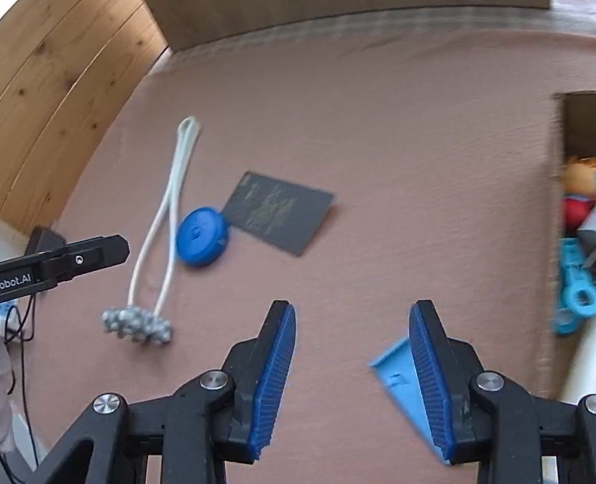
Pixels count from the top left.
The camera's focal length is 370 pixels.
Distance from camera: which is greater, the spot at (546, 28) or the spot at (319, 41)?
Of the spot at (546, 28) and the spot at (319, 41), the more distant from the viewpoint is the spot at (319, 41).
Give me the range from the camera to the spot at (545, 225).
The z-distance from the camera to the spot at (545, 225) is 0.190 m.
Measure the spot at (319, 41) to the spot at (429, 165), straight line.
From the spot at (319, 41) to the spot at (429, 165) it is 0.220 m.
0.13 m: is the spot at (429, 165) farther than that from the camera? Return a boolean.
true
